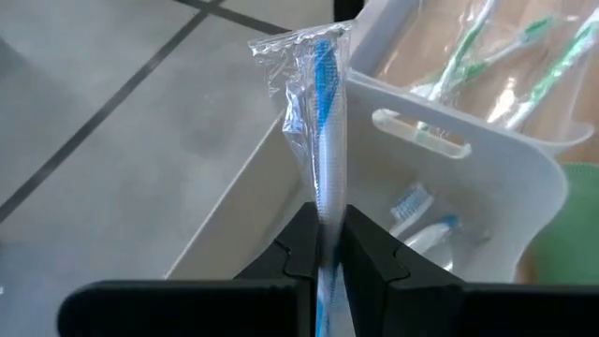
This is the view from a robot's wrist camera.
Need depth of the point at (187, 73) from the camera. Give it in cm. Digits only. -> 154.0
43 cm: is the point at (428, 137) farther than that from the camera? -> no
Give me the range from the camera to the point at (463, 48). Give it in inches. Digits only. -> 9.5
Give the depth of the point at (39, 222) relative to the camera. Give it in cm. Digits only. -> 122.8
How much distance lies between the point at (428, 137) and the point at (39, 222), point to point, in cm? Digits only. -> 157.2
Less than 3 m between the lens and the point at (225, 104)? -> yes
